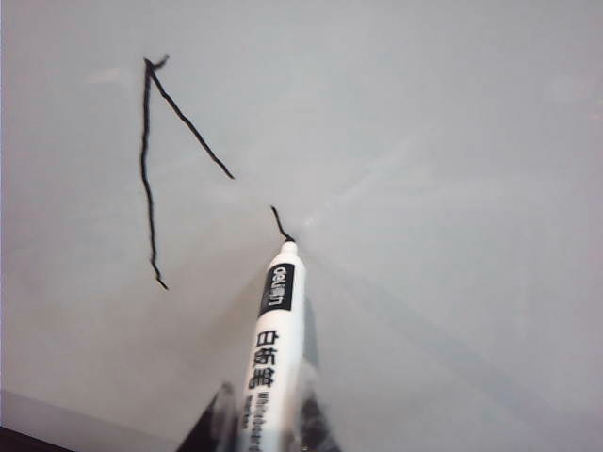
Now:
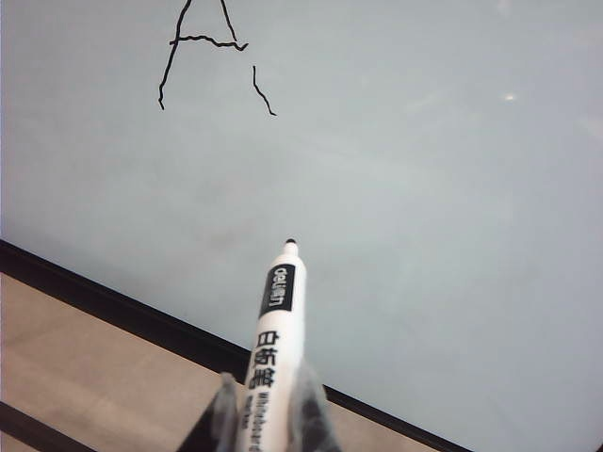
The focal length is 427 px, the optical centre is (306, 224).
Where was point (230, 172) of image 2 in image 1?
hidden
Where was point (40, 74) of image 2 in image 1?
[14, 276]
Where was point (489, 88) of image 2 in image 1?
out of view
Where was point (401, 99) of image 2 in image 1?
[569, 198]
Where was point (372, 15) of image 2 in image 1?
[463, 66]
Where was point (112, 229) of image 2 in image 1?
[163, 430]
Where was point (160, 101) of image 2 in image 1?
[159, 279]
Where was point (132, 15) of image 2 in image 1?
[81, 180]
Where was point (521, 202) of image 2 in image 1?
out of view
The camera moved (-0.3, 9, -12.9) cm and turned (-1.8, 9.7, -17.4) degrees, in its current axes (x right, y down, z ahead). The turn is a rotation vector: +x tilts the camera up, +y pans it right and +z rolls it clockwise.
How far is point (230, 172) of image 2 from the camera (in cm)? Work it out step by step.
In image 1: hidden, so can't triangulate
Estimated depth ≈ 34.5 cm
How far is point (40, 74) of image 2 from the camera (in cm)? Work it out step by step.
In image 1: (14, 276)
Lens distortion: small
Corrected for the turn = (14, 276) rotated by (1.8, -9.7, 17.4) degrees = (-107, 154)
Disparity in x = -107 - 40 = -147 px
Pixels from centre = -107 - 306 = -413 px
Depth = (focal length × move right - pixels from centre × move ahead) / disparity = (427 × (-0.3) - (-413) × (-12.9)) / (-147) = (-128.1 - 5327.7) / (-147) = -5455.8 / (-147) = 37.1 cm
